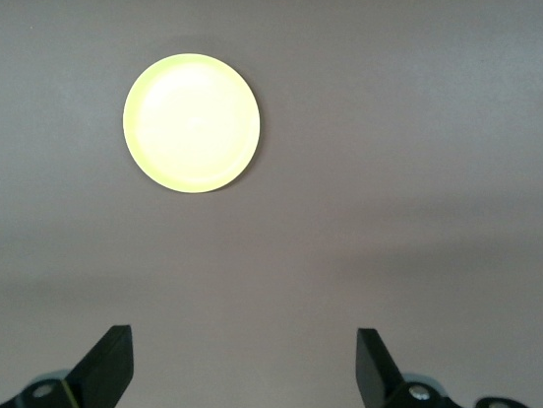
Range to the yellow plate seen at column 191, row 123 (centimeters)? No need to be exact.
53

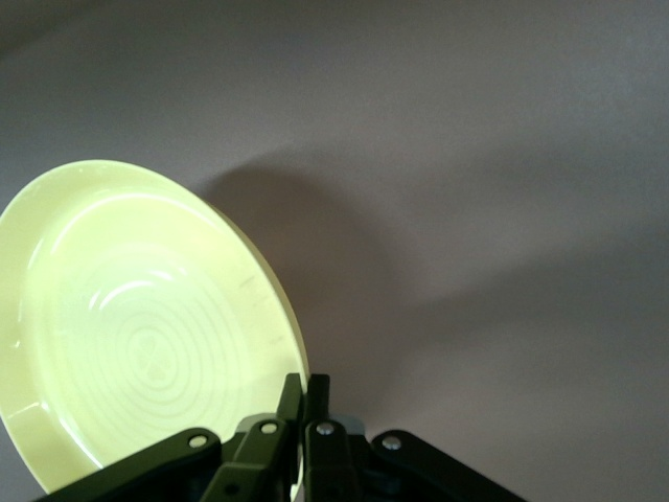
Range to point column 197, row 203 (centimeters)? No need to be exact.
16

